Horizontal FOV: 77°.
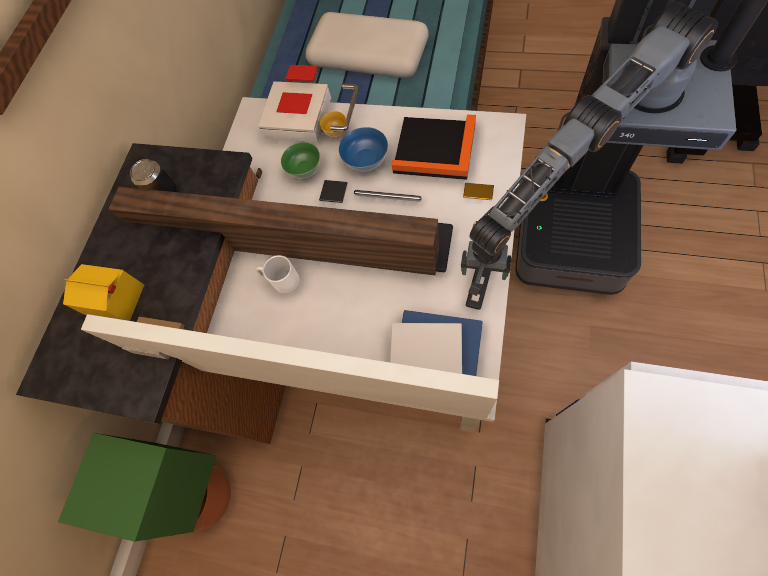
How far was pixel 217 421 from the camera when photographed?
61.33 inches

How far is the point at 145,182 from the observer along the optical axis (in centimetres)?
139.3

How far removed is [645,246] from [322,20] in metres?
1.744

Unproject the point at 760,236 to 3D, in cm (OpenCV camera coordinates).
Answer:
(165.5, -22.6, 211.5)

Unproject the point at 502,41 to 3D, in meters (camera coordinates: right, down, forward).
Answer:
(0.675, -1.404, 2.741)

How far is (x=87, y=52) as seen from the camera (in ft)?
4.676

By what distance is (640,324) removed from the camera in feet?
6.667

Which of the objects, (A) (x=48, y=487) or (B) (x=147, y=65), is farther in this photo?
(B) (x=147, y=65)

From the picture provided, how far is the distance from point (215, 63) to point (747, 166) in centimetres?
246.4

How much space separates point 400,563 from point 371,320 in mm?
1034

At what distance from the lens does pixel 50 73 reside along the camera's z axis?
1317mm

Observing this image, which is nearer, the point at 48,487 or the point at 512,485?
the point at 48,487

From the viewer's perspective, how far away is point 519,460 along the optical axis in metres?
1.887

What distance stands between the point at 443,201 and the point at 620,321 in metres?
1.069

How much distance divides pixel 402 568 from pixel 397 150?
4.961 feet

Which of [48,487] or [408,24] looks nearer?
[48,487]

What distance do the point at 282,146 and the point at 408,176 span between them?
463 mm

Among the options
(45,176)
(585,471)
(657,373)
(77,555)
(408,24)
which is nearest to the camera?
(657,373)

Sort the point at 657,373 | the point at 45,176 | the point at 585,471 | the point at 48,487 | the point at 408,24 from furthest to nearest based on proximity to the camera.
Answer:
the point at 408,24, the point at 48,487, the point at 45,176, the point at 585,471, the point at 657,373

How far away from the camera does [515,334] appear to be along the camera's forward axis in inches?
81.95

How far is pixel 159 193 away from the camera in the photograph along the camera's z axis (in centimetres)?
140.8

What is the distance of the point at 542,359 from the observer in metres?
2.026

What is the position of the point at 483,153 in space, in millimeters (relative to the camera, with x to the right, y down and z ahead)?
(321, -433, 1551)
